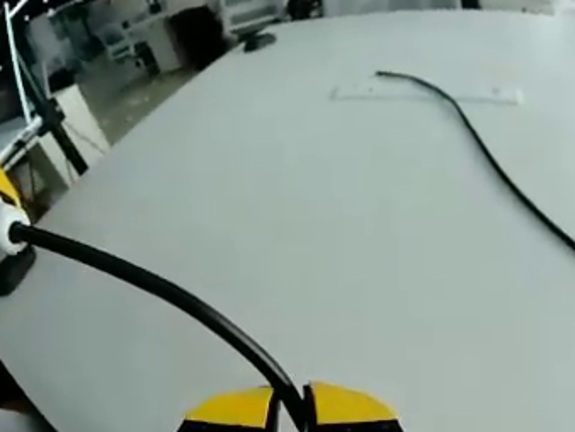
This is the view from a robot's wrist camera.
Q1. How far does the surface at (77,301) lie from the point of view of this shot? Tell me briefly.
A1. About 0.369 metres.

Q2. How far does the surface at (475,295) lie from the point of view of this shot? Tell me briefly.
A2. About 0.251 metres.

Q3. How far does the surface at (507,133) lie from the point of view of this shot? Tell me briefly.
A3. About 0.383 metres.

